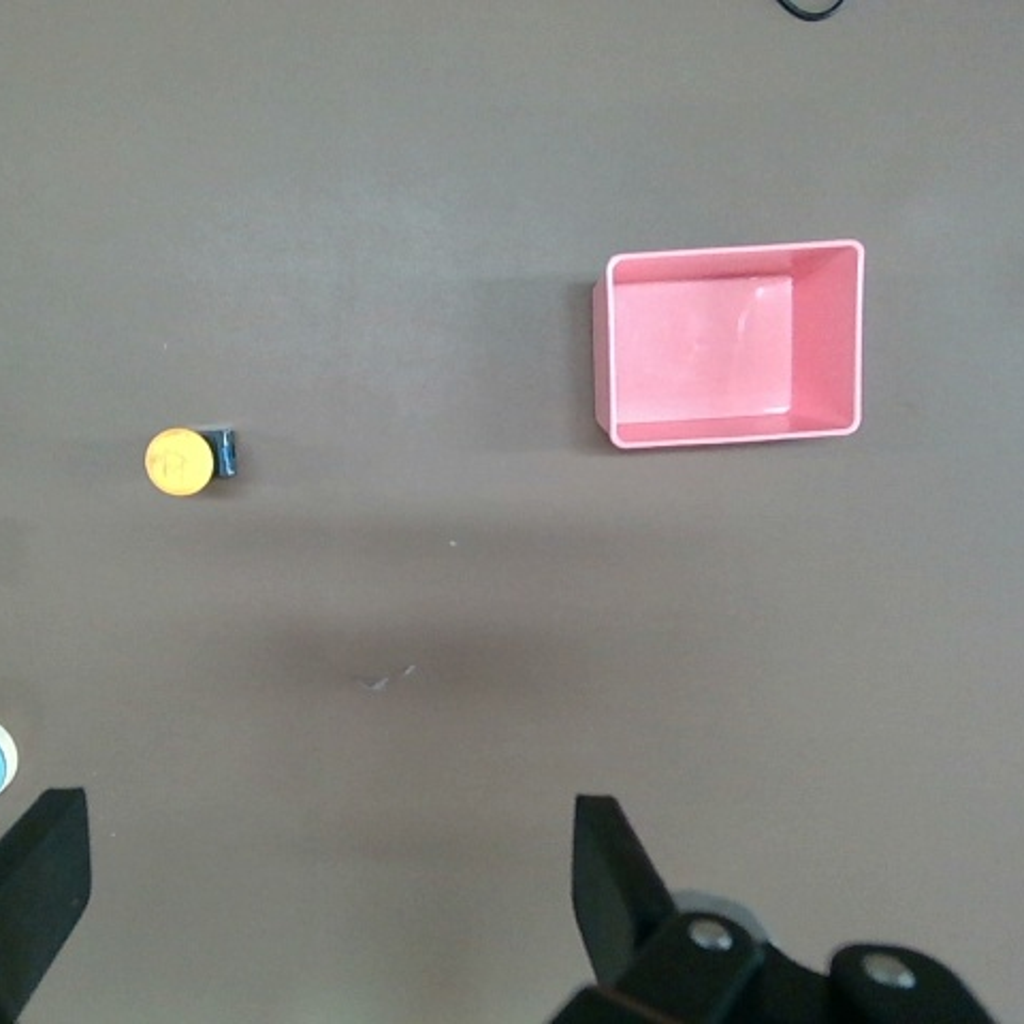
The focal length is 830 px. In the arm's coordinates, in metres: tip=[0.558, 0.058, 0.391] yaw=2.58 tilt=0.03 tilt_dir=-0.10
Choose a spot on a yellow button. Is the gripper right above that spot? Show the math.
Yellow button: at (178, 453)
Spot straight below the gripper: (386, 528)
Gap right in the picture ≈ -0.115 m
Gap up in the picture ≈ 0.057 m
Picture right, in the arm's axes = (cos(yaw), sin(yaw)) = (cos(2.58), sin(2.58)) = (-0.846, 0.533)
Picture up, in the arm's axes = (-sin(yaw), cos(yaw)) = (-0.533, -0.846)
Move = gap right × picture right + gap up × picture up = -0.115 × (-0.846, 0.533) + 0.057 × (-0.533, -0.846) = (0.067, -0.110) m
New position = tip + move = (0.558, 0.058) + (0.067, -0.110) = (0.625, -0.052) m
Distance to move = √(0.067² + (-0.110)²) = 0.129 m
Lined up (within 0.02 m)? 0.129 ≥ 0.02, so no
